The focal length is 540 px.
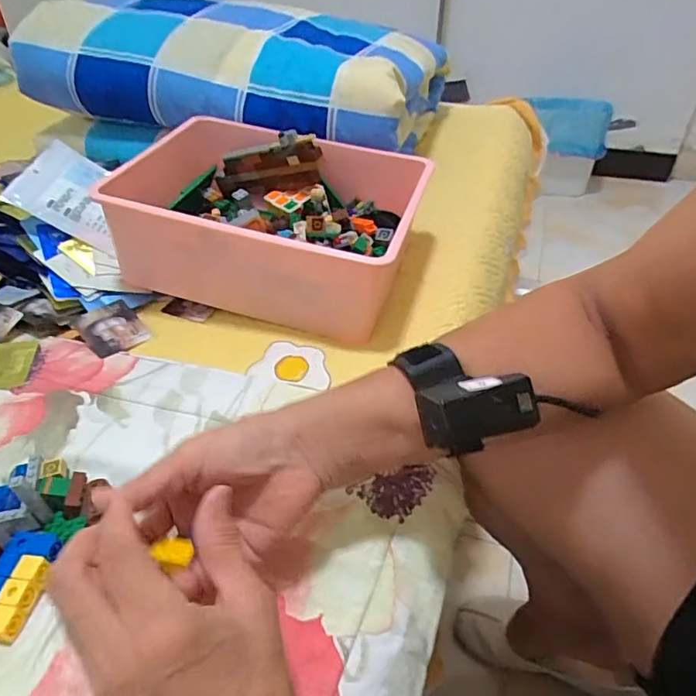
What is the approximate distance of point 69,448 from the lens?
1.438 feet

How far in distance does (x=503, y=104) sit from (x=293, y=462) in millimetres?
991

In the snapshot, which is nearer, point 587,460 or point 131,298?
point 587,460

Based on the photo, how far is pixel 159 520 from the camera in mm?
332

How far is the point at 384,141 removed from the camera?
0.657 m

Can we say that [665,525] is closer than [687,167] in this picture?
Yes

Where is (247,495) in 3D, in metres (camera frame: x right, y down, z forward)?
(-0.061, 0.089, 0.327)

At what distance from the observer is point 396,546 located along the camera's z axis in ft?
1.244

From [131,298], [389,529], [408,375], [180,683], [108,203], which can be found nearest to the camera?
[180,683]

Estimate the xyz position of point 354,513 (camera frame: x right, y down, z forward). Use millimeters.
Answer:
(5, 119, 393)

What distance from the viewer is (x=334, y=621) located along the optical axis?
0.338 metres

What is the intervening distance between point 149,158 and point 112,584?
19.03 inches

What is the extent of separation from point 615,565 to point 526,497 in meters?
0.077

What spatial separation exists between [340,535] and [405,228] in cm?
29.4

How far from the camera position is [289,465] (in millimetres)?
319

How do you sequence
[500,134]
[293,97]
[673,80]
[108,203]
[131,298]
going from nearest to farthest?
1. [108,203]
2. [131,298]
3. [293,97]
4. [500,134]
5. [673,80]

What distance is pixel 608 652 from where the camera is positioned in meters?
0.631

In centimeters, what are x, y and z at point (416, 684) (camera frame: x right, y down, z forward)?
(4.1, 20.3, 33.0)

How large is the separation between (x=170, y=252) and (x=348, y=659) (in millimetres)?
395

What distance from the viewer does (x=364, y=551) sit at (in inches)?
14.67

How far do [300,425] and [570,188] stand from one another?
1.722m

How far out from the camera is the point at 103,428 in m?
0.454
